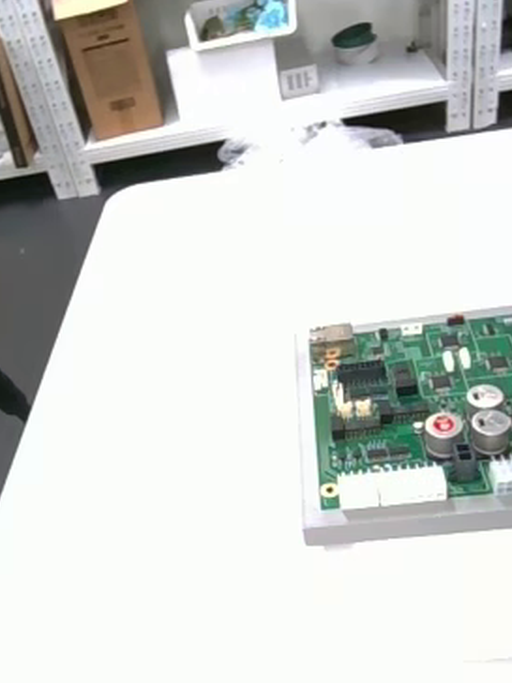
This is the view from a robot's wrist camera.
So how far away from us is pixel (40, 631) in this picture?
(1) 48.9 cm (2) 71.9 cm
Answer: 1
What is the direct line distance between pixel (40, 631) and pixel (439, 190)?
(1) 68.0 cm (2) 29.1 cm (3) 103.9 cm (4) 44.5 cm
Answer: 1
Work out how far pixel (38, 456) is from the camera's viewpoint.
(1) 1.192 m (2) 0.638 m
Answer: 2
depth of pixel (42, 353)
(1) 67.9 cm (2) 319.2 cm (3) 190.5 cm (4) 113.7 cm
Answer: 3
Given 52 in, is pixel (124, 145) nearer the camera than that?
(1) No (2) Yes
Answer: 1
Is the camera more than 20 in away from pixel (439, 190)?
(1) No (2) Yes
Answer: 2
